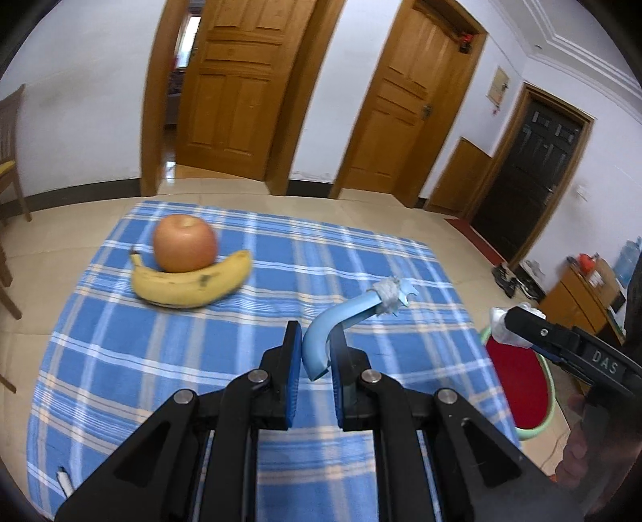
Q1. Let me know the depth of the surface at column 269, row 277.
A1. 28.5 centimeters

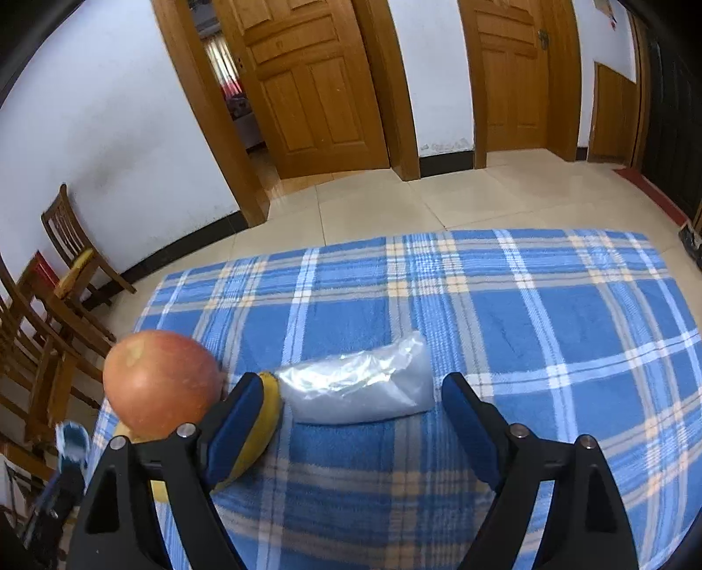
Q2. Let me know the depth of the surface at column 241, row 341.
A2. 17.3 centimeters

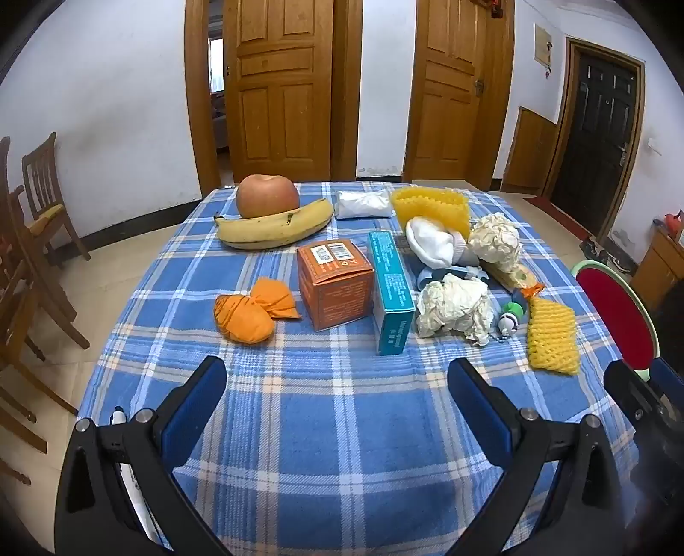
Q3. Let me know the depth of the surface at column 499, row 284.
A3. 24.2 centimeters

